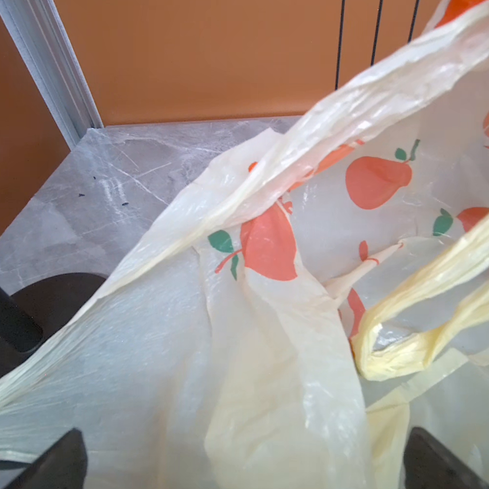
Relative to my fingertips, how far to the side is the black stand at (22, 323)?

Looks like 5.0 inches to the left.

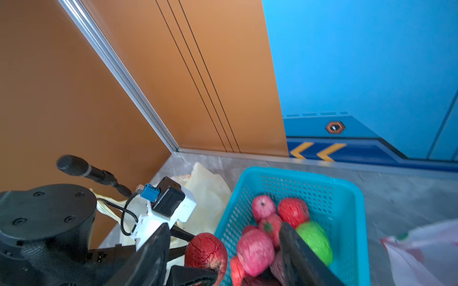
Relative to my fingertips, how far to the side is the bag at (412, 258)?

Looks like 11.0 inches to the right.

